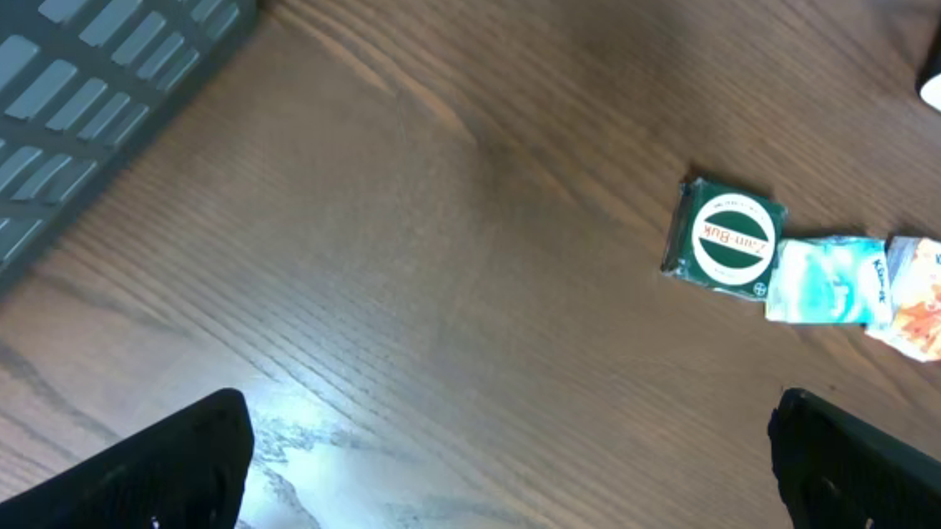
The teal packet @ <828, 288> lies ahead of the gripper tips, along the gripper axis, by 21 cm.
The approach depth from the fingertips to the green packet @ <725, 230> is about 23 cm.
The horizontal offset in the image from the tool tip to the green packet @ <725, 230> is 13 cm to the right.
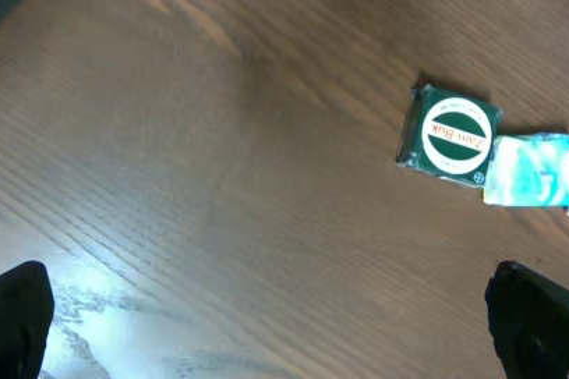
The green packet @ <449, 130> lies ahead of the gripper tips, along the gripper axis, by 23 cm.
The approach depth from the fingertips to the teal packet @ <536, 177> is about 21 cm.
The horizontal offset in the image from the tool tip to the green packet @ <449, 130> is 13 cm to the right.
